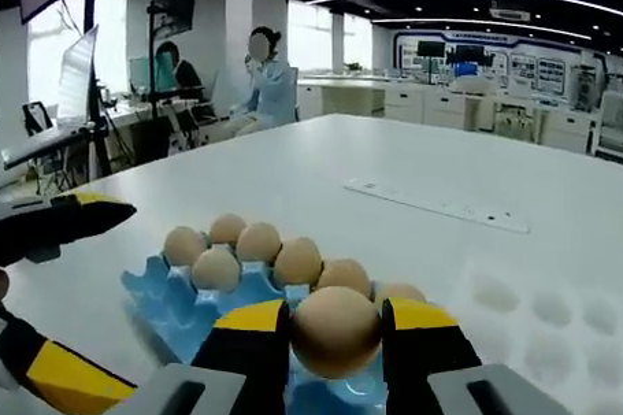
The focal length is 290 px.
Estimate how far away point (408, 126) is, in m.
0.988
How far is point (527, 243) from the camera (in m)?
0.303
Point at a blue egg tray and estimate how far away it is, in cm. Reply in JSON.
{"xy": [184, 315], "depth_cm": 18.1}
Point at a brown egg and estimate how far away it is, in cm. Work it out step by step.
Pixel: (299, 260)
Edge pixels: (273, 262), (321, 260)
Span in pixels = √((321 − 273)² + (262 − 260)²) = 48 px
Actual span ≈ 3.9 cm
Distance = focal length × actual span / span in pixels = 290 × 3.9 / 48 = 23.6 cm
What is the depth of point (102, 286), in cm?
21.2
